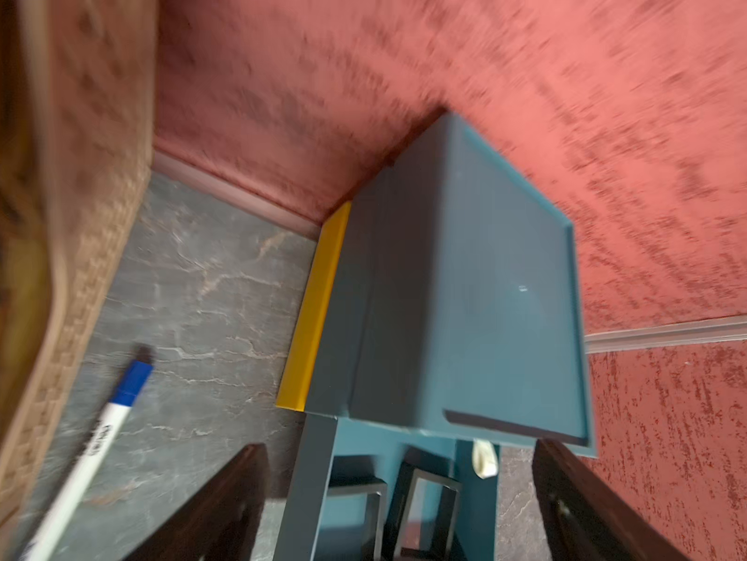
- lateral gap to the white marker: left: 22.9cm
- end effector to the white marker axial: 5.6cm
